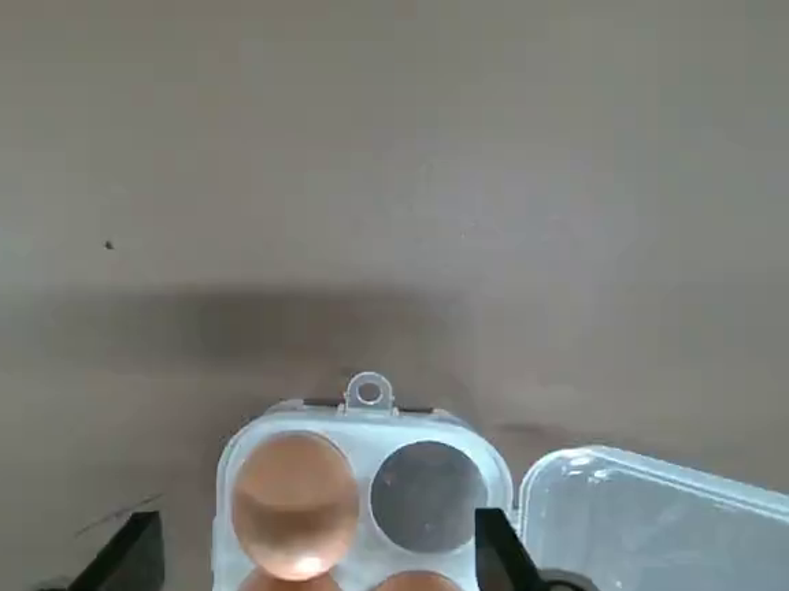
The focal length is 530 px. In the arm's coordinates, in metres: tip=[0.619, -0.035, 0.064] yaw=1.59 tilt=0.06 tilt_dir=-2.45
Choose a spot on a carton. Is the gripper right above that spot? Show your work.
Carton: pixel (366, 406)
Spot straight below the gripper: (327, 493)
Error right in the image ~ 0.011 m
Error up in the image ~ 0.024 m
Image right, in the arm's axes = (cos(yaw), sin(yaw)) = (cos(1.59), sin(1.59)) = (-0.019, 1.000)
Image up, in the arm's axes = (-sin(yaw), cos(yaw)) = (-1.000, -0.019)
Move = error right * image right + error up * image up = 0.011 * (-0.019, 1.000) + 0.024 * (-1.000, -0.019) = (-0.024, 0.011) m
New position = tip + move = (0.619, -0.035) + (-0.024, 0.011) = (0.595, -0.024) m
Length of the move = sqrt((-0.024)**2 + 0.011**2) = 0.026 m
Lined up (within 0.02 m)? 0.026 >= 0.02, so no
